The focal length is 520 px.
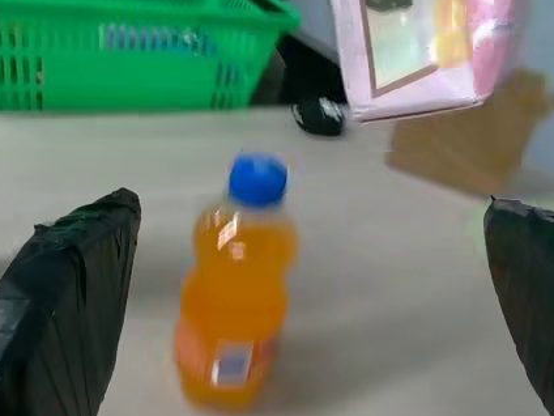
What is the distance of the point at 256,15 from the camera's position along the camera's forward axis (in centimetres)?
60.8

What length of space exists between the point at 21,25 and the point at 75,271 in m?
0.528

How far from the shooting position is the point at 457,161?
0.570m

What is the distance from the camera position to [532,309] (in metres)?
0.085

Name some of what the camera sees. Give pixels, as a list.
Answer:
- green basket [99,34]

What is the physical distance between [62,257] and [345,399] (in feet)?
0.945

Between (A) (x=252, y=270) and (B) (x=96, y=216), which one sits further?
(A) (x=252, y=270)

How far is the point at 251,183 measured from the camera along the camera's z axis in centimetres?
24.5

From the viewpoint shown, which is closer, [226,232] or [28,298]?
[28,298]

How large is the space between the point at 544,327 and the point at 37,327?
0.237ft

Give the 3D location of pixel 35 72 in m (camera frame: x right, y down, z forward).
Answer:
(-0.262, -0.147, 0.543)

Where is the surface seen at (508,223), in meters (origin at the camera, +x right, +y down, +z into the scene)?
(0.042, 0.003, 0.095)

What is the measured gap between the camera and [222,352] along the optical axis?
0.272 metres

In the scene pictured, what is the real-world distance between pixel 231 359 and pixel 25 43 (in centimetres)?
42.3

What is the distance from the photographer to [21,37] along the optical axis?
1.680 ft

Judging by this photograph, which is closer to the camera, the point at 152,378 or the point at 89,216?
the point at 89,216

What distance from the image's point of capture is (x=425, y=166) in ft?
1.930

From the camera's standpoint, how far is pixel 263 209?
25.3cm
